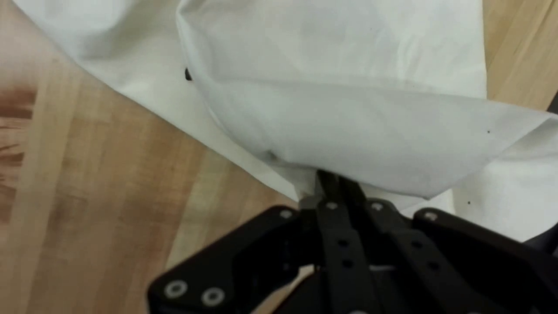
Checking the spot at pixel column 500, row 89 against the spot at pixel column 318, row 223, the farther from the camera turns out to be the spot at pixel column 500, row 89.
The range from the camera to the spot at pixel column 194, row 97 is 26.7 centimeters.
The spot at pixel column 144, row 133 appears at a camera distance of 26.7 centimeters.
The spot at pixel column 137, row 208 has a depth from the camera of 28.5 centimeters.
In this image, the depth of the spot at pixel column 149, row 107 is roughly 26.1 centimeters.
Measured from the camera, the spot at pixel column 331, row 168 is 16.5 centimeters away.
